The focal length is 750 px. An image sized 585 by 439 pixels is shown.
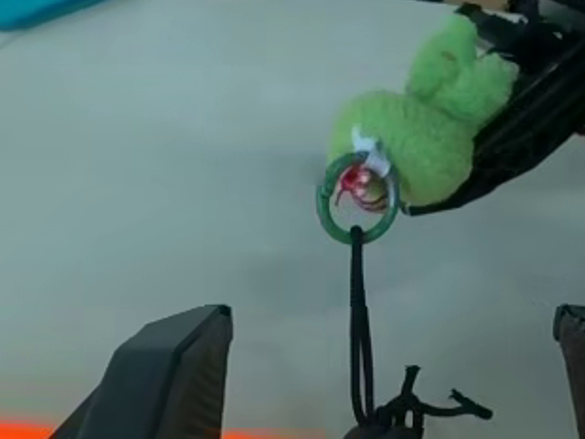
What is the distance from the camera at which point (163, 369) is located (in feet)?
0.25

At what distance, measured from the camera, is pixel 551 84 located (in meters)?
0.22

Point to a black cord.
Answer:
(360, 316)

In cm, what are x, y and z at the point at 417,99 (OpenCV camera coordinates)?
(3.5, -3.4, 21.3)

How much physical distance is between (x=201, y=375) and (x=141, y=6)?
504 mm

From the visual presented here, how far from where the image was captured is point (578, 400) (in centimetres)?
9.7

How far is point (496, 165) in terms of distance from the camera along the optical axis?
0.734ft

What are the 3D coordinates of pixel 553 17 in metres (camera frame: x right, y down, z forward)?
(0.079, -0.061, 0.228)

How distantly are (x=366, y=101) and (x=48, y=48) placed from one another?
30.3 centimetres

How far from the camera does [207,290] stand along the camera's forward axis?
25.3cm

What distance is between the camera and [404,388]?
0.700 ft

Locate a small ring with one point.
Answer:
(356,192)

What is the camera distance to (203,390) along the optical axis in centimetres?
8.5

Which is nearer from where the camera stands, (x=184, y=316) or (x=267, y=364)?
(x=184, y=316)

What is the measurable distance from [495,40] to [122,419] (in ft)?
0.63

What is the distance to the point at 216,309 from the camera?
10.7 cm

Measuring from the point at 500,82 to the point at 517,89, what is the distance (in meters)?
0.01
